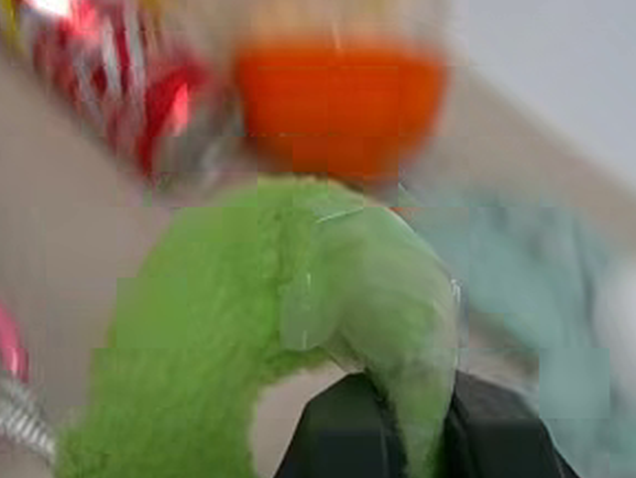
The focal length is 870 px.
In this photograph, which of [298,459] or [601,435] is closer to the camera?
[298,459]

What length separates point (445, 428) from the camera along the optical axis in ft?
0.27

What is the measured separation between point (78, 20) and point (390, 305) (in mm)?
314

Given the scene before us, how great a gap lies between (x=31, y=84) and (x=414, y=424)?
0.36m

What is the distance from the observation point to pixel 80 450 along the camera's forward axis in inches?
3.54

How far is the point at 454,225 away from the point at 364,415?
0.35 m

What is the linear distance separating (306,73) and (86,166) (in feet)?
0.34

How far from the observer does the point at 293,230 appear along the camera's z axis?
0.10m

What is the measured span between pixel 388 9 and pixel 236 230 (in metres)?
0.34

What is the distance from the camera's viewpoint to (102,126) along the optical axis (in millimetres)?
365

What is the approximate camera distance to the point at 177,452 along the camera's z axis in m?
0.09

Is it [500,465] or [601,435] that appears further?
[601,435]

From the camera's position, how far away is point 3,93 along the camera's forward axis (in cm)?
38.8

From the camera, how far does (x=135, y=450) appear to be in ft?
0.29

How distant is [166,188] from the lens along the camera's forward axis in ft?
1.24

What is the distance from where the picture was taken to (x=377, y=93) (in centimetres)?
40.3

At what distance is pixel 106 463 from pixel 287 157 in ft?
1.07

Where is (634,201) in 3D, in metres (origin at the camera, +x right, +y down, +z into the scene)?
(0.214, -0.024, 0.587)

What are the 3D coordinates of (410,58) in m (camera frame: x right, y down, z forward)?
(0.044, -0.084, 0.415)

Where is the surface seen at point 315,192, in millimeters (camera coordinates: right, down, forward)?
(0, -5, 107)
